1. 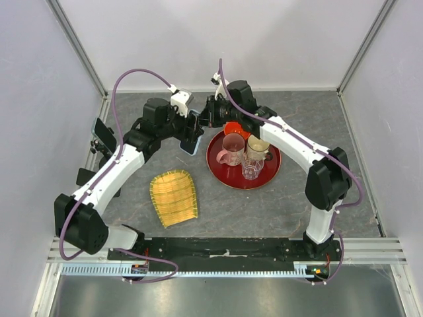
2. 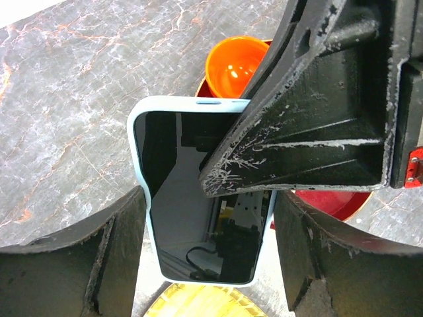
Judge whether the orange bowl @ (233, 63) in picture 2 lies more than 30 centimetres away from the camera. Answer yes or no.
yes

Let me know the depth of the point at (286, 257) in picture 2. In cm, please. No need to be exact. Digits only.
12

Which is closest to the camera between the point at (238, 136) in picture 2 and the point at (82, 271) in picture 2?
point at (82, 271) in picture 2

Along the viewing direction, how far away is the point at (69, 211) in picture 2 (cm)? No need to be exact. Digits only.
34

